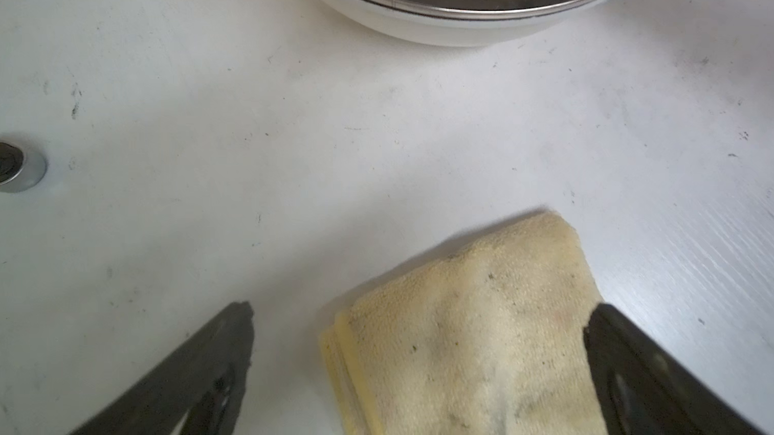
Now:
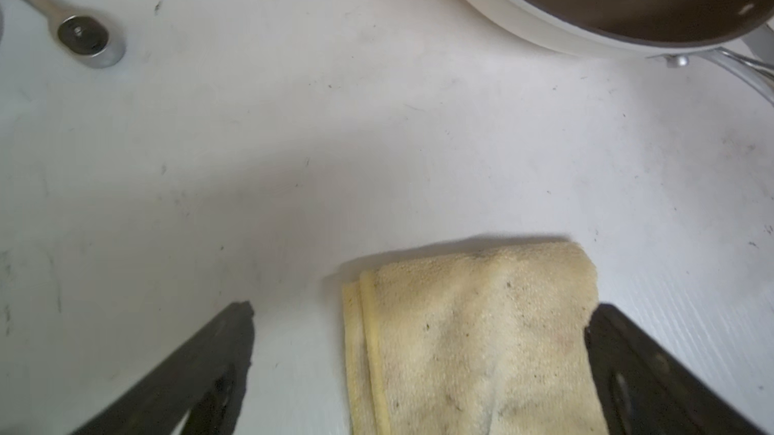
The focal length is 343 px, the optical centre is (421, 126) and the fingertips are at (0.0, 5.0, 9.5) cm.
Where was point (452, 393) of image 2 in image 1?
[455, 411]
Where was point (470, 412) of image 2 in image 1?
[477, 425]
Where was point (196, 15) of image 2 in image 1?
[115, 107]
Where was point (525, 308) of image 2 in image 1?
[515, 295]
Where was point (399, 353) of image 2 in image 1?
[391, 387]
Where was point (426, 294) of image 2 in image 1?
[405, 314]
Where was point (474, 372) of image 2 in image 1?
[472, 381]
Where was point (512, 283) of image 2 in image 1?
[494, 274]
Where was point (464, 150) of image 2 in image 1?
[418, 154]
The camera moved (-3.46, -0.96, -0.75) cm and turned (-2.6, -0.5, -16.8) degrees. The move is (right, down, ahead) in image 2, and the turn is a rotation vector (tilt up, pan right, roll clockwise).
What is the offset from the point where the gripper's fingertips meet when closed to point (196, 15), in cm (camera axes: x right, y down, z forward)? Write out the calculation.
Match in image 1: (115, 107)
Lens distortion: small
Without the rotation = (115, 107) rotated by (2.6, 0.5, 16.8) degrees = (138, 4)
Disparity in x = 138 − 196 = -58 px
Pixels from centre = 138 − 421 = -283 px
Depth = (focal length × move right − pixels from centre × move ahead) / disparity = (343 × (-3.46) − (-283) × (-0.75)) / (-58) = (-1186.78 − 212.25) / (-58) = -1399.03 / (-58) = 24.1 cm
Right of the camera ≈ -15.9 cm
Down from the camera ≈ -7.3 cm
Offset = (right, down, depth) − fingertips = (-15.9, -7.3, 24.1) − (0.0, 5.0, 9.5) = (-15.9, -12.3, 14.6) cm
Would closing now pinch that exact spot? no
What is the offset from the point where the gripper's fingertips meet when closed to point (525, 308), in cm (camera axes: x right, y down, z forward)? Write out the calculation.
Match in image 1: (515, 295)
Lens distortion: small
Without the rotation = (515, 295) rotated by (2.6, 0.5, 16.8) degrees = (466, 296)
Disparity in x = 466 − 525 = -59 px
Pixels from centre = 466 − 421 = 45 px
Depth = (focal length × move right − pixels from centre × move ahead) / disparity = (343 × (-3.46) − 45 × (-0.75)) / (-59) = (-1186.78 − (-33.75)) / (-59) = -1153.03 / (-59) = 19.5 cm
Right of the camera ≈ 5.9 cm
Down from the camera ≈ 9.8 cm
Offset = (right, down, depth) − fingertips = (5.9, 9.8, 19.5) − (0.0, 5.0, 9.5) = (5.9, 4.8, 10.0) cm
Would closing now pinch that exact spot? no
